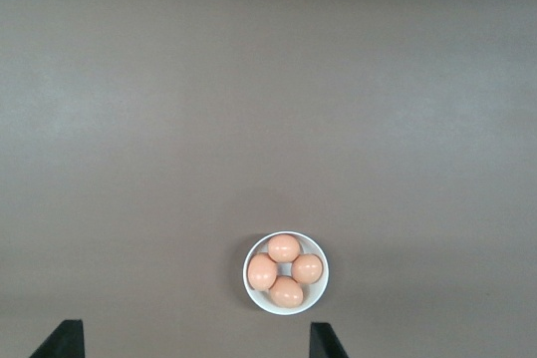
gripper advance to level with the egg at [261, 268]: 36.5 centimetres
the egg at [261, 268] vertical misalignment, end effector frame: Down 9.3 centimetres
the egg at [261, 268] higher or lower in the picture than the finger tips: Higher
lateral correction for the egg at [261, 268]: Right
